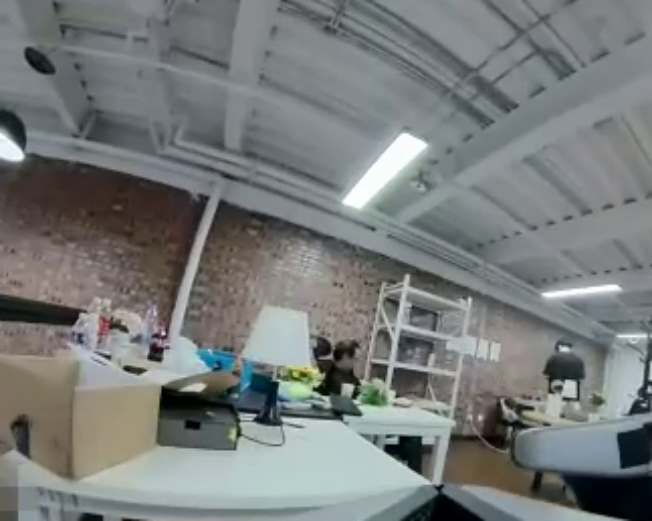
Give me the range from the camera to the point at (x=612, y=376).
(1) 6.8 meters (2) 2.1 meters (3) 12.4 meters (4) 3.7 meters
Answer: (4) 3.7 meters
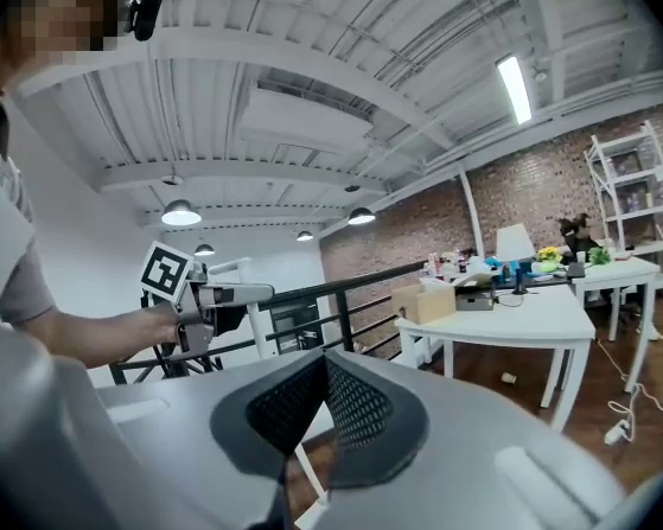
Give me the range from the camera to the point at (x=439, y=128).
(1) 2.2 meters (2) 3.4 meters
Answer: (1) 2.2 meters
